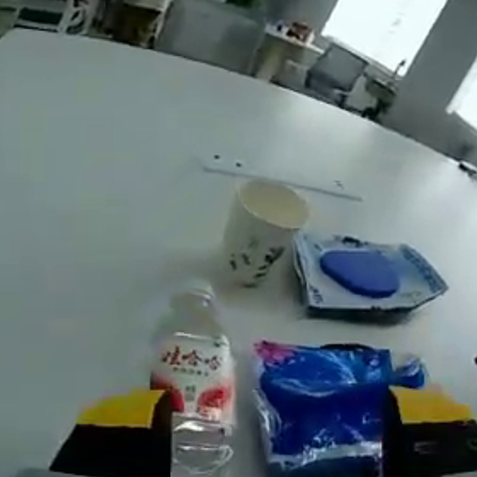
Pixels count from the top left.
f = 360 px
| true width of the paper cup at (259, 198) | 2.2 inches |
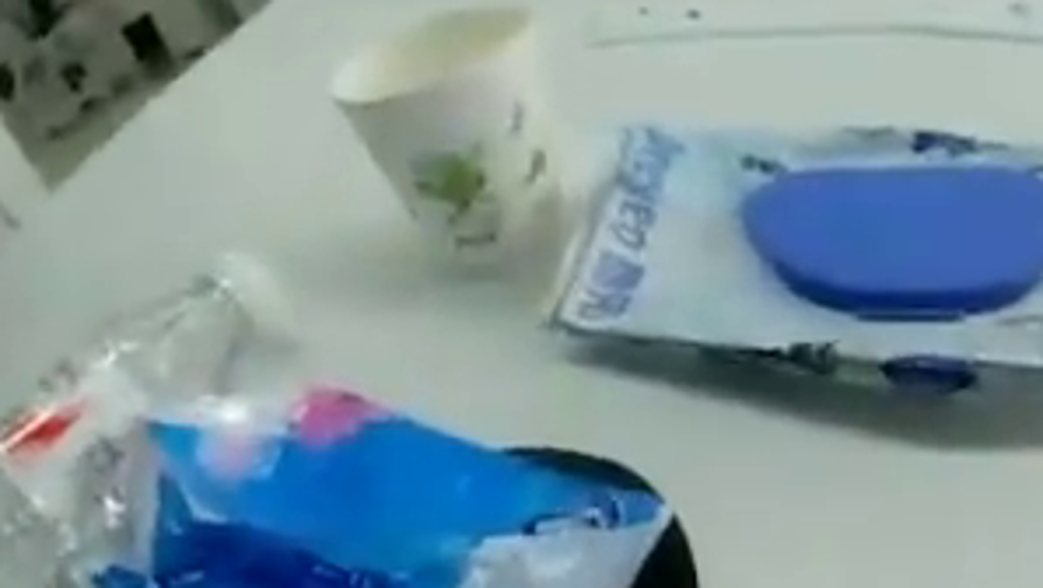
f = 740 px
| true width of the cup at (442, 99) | 2.3 inches |
